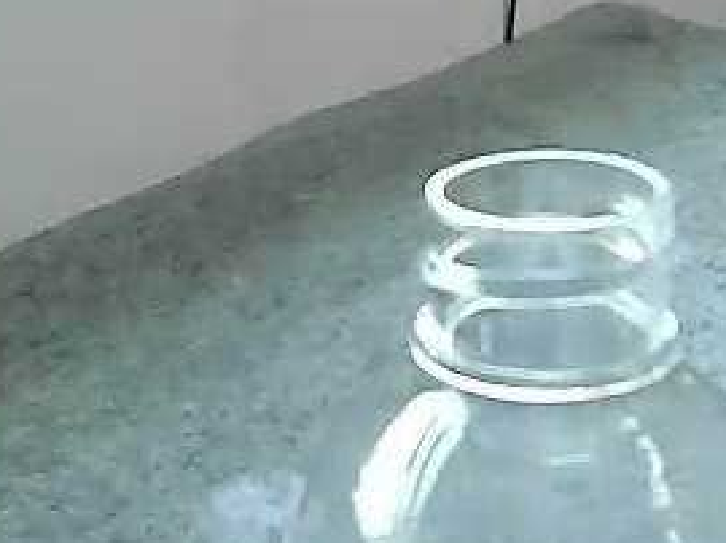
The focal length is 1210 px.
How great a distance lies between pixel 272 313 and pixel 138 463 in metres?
0.095

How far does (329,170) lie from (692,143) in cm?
16.4

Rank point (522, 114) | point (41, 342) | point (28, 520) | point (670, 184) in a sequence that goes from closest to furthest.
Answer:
point (28, 520), point (41, 342), point (670, 184), point (522, 114)

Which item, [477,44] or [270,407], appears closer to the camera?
[270,407]

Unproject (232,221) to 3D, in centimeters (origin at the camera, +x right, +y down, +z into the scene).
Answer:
(-5.6, -2.1, 52.4)

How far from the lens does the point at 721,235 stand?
0.475 meters

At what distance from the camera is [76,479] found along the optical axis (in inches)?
14.66

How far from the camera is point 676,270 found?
45.5cm

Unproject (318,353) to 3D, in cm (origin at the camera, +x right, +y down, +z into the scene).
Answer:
(-1.6, 2.9, 42.6)

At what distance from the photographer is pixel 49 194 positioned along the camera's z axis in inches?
20.67

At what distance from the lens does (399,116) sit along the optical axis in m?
0.615

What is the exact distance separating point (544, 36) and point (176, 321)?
1.108 feet

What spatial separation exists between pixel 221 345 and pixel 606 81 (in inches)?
11.32

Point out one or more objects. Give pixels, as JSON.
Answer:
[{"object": "uncapped clear plastic bottle", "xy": [555, 528]}]

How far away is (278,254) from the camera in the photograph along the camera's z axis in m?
0.493

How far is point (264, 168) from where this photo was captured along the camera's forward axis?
57.0 cm

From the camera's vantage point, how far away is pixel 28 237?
1.715 ft

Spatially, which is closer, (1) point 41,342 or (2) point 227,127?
(1) point 41,342
